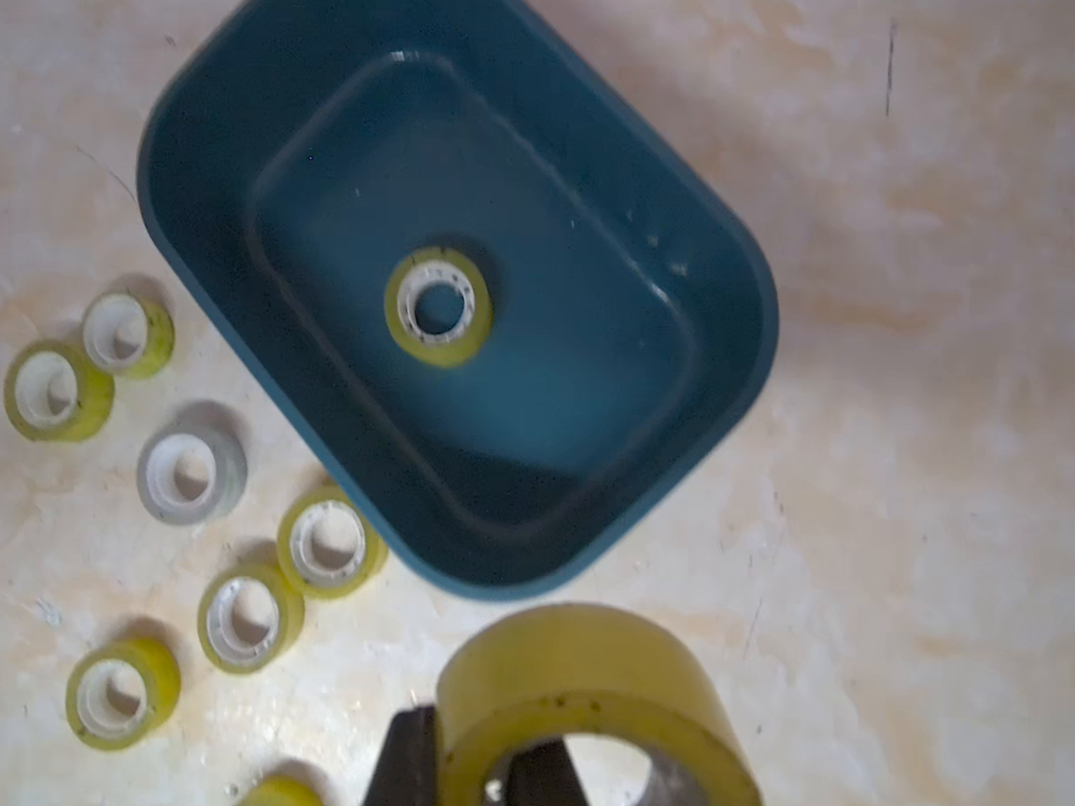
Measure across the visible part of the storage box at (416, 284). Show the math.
Real size ~ 16.8 cm
Endpoints: (284, 413), (615, 92)
Size in the image = sqrt((615 - 284)**2 + (413 - 92)**2) = 461 px
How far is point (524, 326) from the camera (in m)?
0.285
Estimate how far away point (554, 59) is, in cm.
23.0
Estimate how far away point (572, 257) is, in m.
0.284
